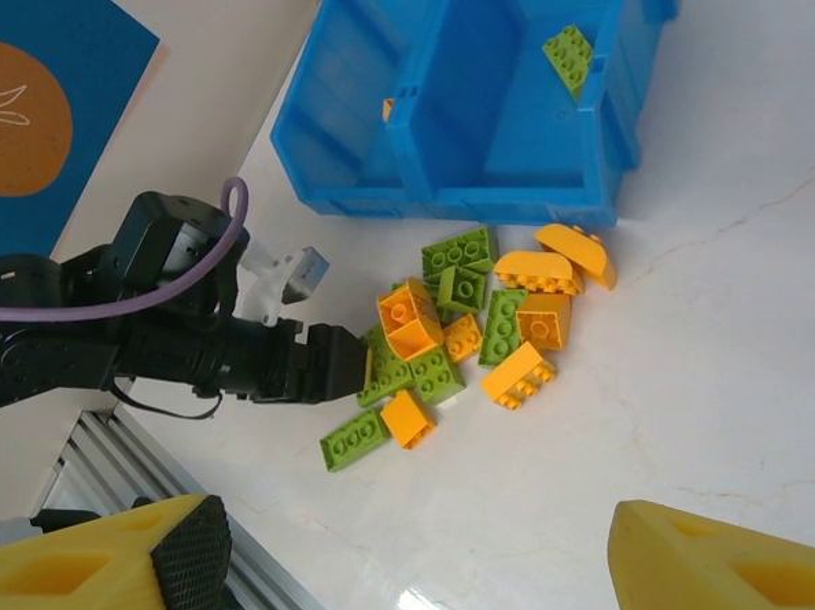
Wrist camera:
Question: Scanning the image from right to left, would you reach the lime green brick at (358,437) before or after the gripper?
1. before 2. after
Answer: 2

Question: If we keep only the pixel columns to the right of the orange lego at (516,380)'s center, is the lime green brick at (358,437)'s center kept?
1. yes 2. no
Answer: 2

Question: From the camera's view, which way should the gripper move to reach the orange lego at (516,380): right or left?
1. right 2. left
Answer: 1

